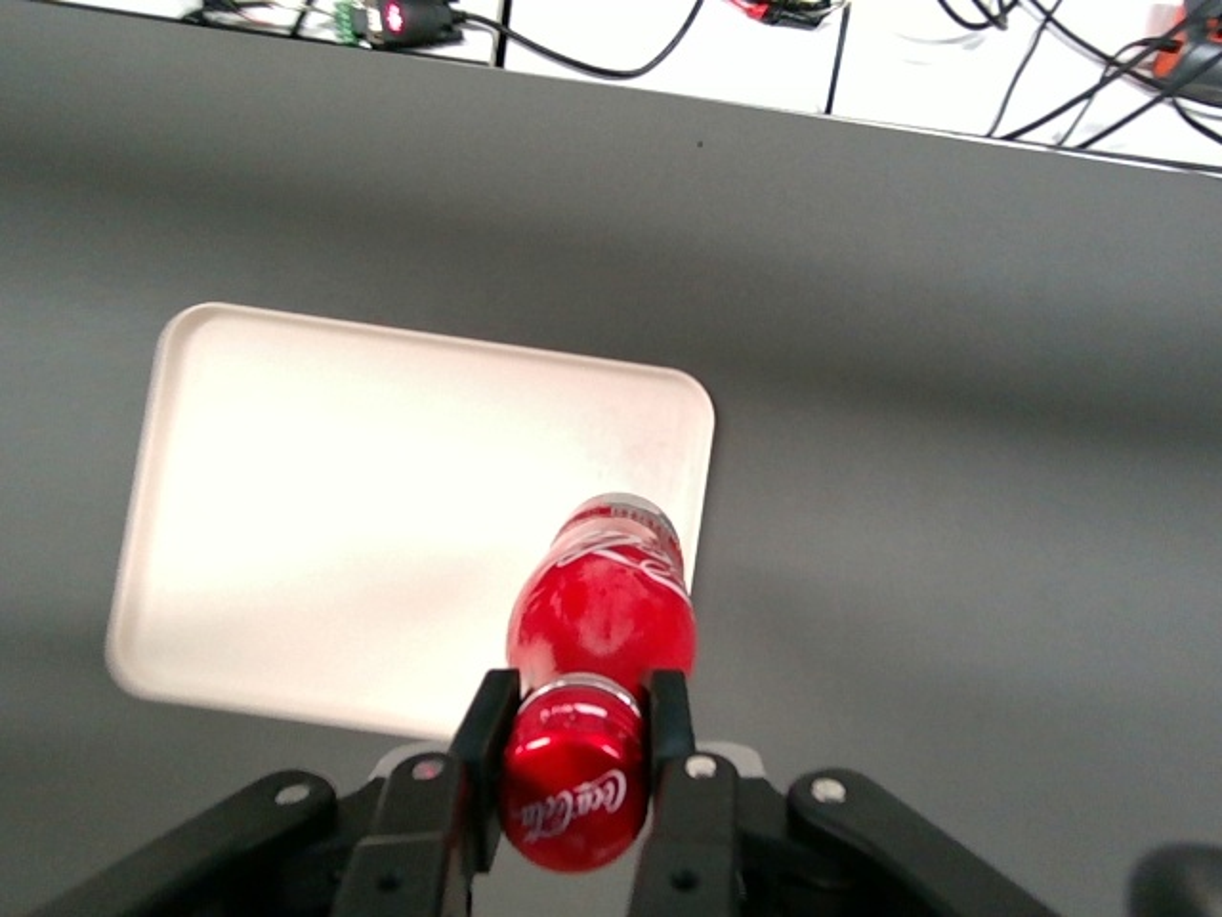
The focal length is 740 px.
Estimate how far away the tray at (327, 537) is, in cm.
50.1
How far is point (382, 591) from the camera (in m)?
0.497
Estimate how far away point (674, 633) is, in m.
0.171
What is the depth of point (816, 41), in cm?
54.0
